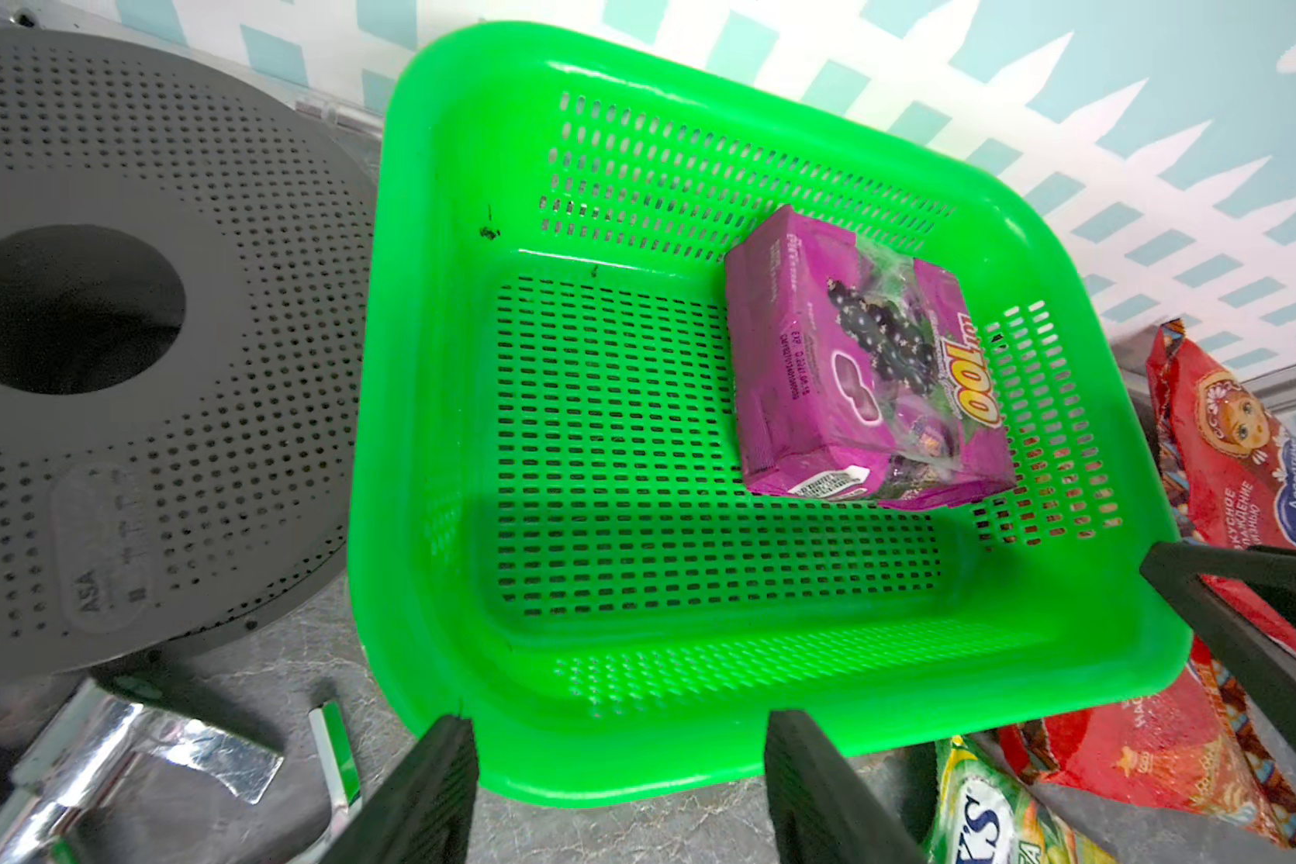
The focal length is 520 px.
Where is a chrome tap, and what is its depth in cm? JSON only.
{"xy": [3, 851], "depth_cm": 15.0}
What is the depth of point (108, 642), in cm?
13.8
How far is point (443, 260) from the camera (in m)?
0.198
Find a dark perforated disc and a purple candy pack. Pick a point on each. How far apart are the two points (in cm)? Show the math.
Dark perforated disc: at (117, 227), depth ≈ 17.1 cm
Purple candy pack: at (866, 409), depth ≈ 26.2 cm
Gap across the image ≈ 29.5 cm
Depth gap = 26.2 - 17.1 = 9.1 cm
Total distance = √(gap across the image² + depth gap²) = √(29.5² + 9.1²) = 30.9 cm
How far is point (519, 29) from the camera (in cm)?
21.1
